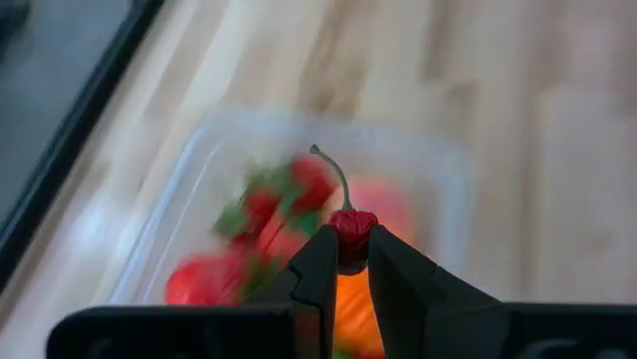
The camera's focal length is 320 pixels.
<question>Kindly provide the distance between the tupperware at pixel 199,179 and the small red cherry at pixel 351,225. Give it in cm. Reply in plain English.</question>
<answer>About 21.8 centimeters apart.</answer>
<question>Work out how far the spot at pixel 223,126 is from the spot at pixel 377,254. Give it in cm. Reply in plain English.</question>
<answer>Roughly 25.6 centimeters in a straight line.</answer>
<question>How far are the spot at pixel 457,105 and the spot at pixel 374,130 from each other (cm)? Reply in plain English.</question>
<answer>I get 7.0 centimeters.</answer>
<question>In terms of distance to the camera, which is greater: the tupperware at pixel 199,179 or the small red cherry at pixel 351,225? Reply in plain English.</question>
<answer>Looks like the tupperware.</answer>
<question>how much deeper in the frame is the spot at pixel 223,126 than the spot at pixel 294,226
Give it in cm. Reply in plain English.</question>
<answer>The gap is 10.5 centimeters.</answer>
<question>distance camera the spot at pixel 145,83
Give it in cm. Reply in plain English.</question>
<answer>Roughly 35.7 centimeters.</answer>
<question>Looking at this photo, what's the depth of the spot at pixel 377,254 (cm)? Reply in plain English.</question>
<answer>8.7 centimeters, roughly.</answer>
